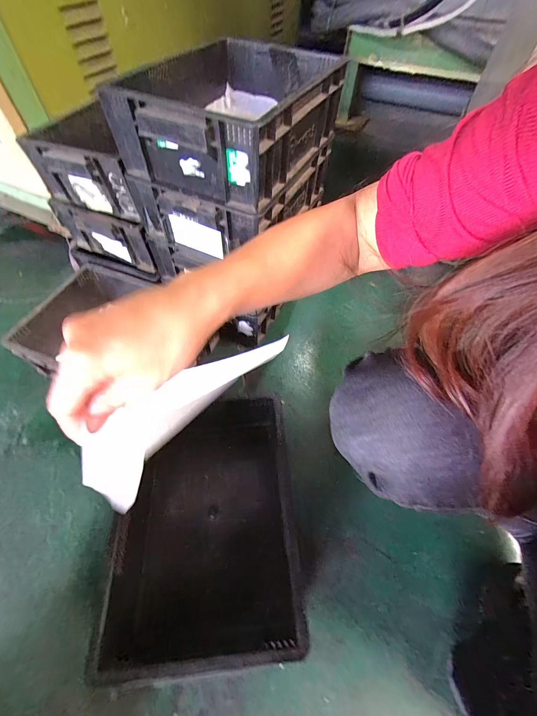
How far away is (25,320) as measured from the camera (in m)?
0.591

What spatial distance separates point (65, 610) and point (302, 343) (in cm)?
61.7

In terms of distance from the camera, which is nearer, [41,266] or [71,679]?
[71,679]

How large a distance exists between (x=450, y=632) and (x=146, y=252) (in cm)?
81.8

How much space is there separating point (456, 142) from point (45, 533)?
2.394 ft

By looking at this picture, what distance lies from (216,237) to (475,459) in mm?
452

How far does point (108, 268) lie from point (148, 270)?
0.100 meters

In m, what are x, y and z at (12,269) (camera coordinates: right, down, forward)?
(-0.718, -0.249, 0.839)

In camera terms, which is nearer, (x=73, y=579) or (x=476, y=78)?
(x=73, y=579)

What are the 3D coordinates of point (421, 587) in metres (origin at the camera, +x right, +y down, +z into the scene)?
(0.238, 0.355, 0.462)

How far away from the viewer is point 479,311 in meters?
0.196

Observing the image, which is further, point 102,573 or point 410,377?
point 102,573

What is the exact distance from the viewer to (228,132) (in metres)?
0.358

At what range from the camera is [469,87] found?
4.474 ft

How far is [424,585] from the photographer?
46.4cm

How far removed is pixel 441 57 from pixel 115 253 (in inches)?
63.53

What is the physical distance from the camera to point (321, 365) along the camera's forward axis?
0.678 m

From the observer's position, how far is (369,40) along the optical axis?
1.210m

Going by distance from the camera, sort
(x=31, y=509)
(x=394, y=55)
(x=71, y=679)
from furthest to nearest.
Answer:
(x=394, y=55)
(x=31, y=509)
(x=71, y=679)

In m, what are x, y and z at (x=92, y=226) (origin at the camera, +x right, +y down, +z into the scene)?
(-0.363, -0.270, 0.615)

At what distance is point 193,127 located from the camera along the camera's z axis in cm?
36.6

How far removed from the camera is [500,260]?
7.16 inches

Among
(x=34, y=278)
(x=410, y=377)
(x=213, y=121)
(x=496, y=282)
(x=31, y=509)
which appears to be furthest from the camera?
(x=34, y=278)
